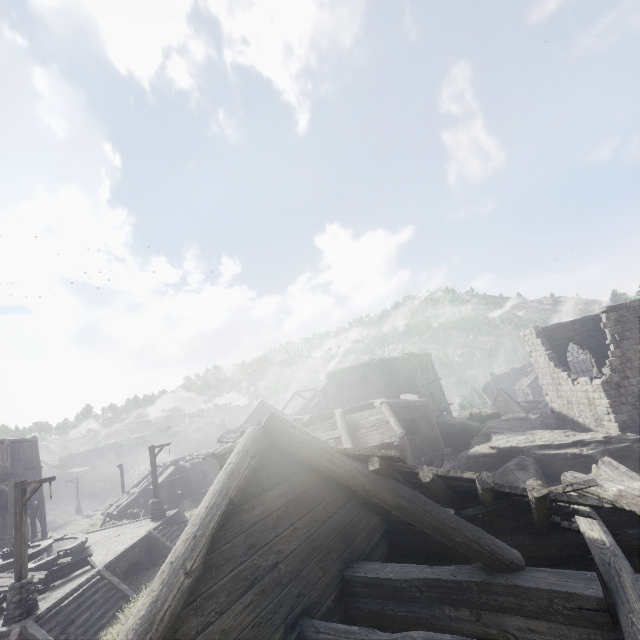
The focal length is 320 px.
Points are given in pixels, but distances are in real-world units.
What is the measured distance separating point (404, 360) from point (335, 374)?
20.1ft

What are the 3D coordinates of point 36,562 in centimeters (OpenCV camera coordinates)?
(-1484, 1269, 1675)

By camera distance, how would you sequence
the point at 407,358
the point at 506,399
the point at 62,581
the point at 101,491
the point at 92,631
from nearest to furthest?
the point at 92,631 → the point at 62,581 → the point at 407,358 → the point at 506,399 → the point at 101,491

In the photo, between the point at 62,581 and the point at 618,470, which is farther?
the point at 62,581

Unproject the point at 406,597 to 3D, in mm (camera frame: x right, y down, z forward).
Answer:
(1496, 4800, 5535)

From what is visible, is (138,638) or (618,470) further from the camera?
(618,470)

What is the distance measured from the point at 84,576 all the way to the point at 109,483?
71061 millimetres

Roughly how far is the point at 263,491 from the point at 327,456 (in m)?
1.20

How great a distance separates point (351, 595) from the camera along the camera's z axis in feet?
19.8

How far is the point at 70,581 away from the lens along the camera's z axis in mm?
14430

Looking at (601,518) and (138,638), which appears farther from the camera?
(601,518)

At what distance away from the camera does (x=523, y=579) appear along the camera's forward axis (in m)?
4.84

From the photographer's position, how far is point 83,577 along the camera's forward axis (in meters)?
14.2

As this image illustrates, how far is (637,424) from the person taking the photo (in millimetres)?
17297

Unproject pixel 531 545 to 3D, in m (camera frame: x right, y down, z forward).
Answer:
(4.43, 4.72, 6.70)

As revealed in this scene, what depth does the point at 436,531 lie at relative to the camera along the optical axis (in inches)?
203

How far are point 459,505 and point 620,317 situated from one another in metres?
19.5

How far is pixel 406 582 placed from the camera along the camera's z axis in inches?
218

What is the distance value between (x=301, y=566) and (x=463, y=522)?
281cm

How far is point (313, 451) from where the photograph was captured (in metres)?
5.34

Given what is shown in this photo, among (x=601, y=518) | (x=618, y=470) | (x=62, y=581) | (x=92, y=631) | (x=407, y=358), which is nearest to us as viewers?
(x=601, y=518)

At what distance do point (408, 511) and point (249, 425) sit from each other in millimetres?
43784

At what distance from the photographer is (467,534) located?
203 inches
